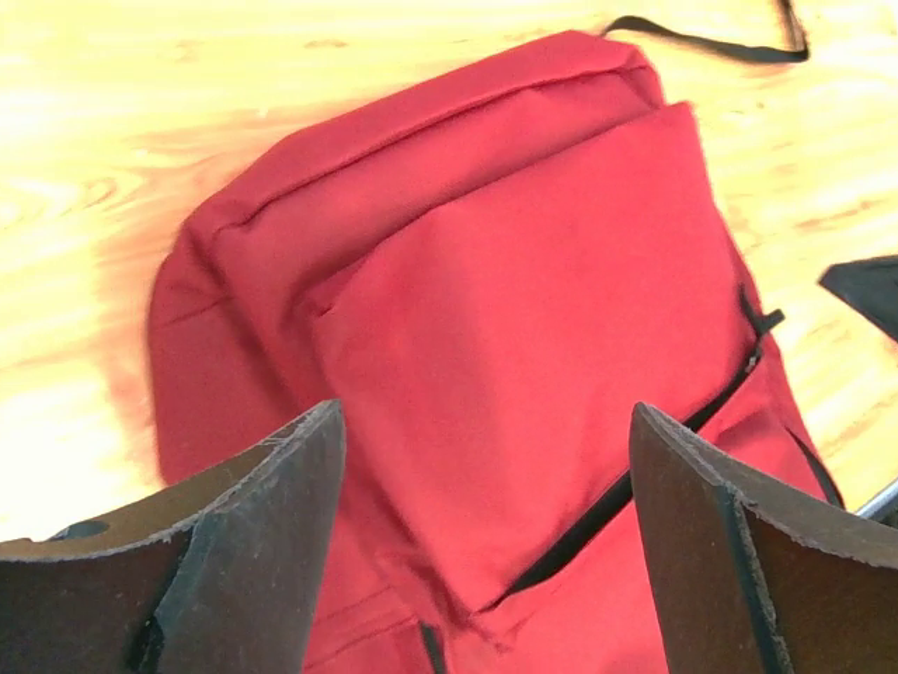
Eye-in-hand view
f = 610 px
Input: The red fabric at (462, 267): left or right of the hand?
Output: left
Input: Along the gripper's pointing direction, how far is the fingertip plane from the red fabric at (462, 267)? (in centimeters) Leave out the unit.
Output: 11.4
